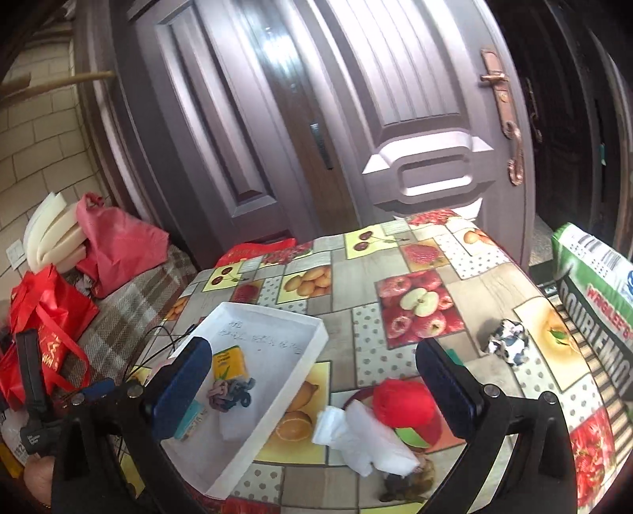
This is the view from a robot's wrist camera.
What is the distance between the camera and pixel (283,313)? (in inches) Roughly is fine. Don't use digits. sixteen inches
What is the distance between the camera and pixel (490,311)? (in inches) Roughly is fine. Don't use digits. twelve inches
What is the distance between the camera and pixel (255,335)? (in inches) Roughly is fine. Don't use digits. seventeen inches
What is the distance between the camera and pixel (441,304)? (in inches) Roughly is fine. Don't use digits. fourteen inches
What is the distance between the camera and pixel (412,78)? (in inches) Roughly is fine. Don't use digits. twenty-three inches
